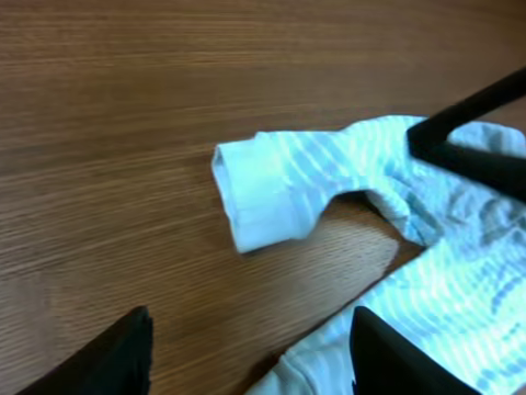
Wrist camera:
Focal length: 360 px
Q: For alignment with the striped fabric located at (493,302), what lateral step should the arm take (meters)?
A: right by 0.172
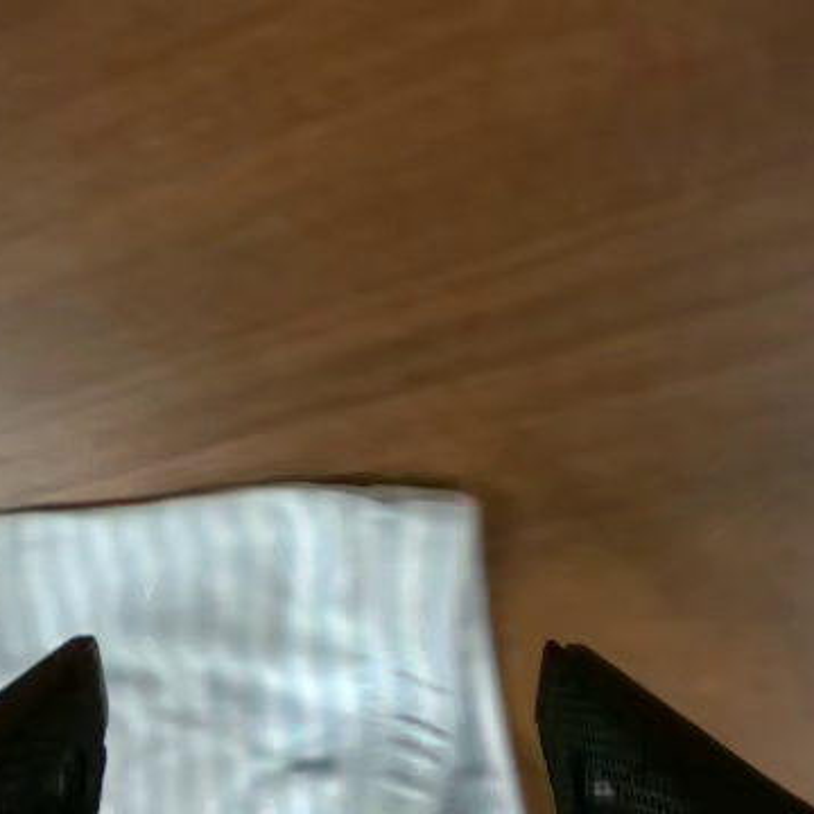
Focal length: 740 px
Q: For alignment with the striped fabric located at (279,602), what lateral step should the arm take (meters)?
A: left by 0.016
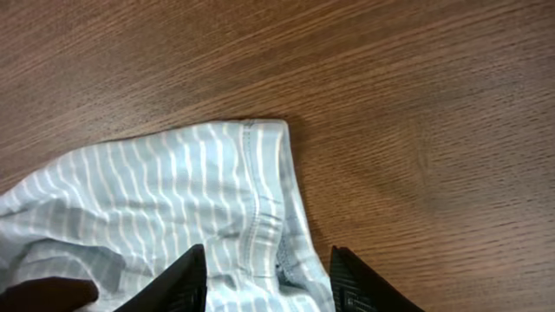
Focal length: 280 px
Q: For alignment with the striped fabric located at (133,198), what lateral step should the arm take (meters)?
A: left by 0.095
